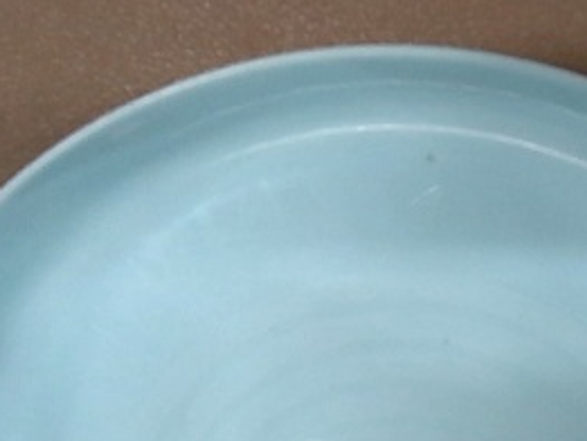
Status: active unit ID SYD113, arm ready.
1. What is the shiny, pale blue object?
A plate
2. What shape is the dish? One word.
Round
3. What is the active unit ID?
SYD113
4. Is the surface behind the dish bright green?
No, the surface behind the dish is brown.
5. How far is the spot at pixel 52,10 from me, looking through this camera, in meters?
0.16 m
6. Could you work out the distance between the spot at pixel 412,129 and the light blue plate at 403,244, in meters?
0.02 m
